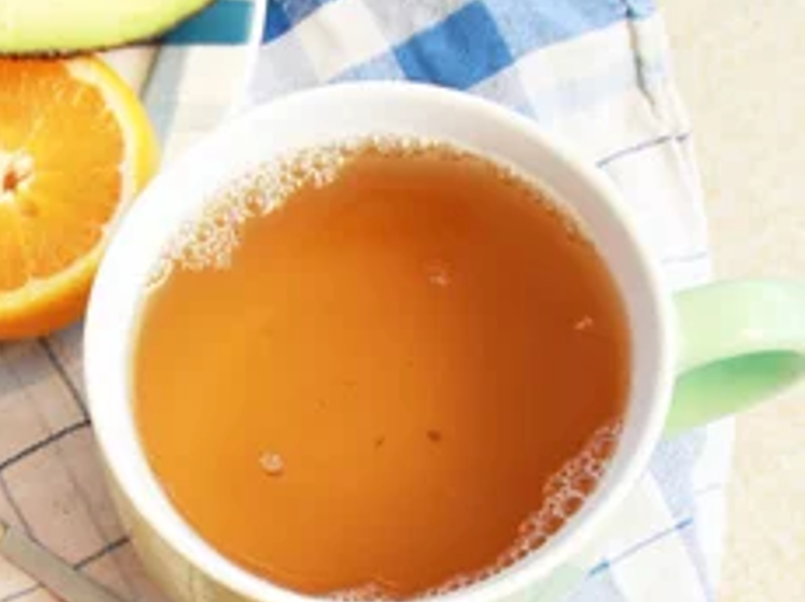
Query: Estimate how far from the lens the orange slice seen at 40,187 is. [centimeters] Roughly is fine.
Result: approx. 74 centimetres
Query: Depth to the spot at 715,386, please. [centimeters] Roughly is fine.
Result: approx. 67 centimetres
Query: Based on this photo, what's the distance between the spot at 610,278 and the orange slice seen at 40,187 in centimeters? Roughly is fine.
Result: approx. 15 centimetres
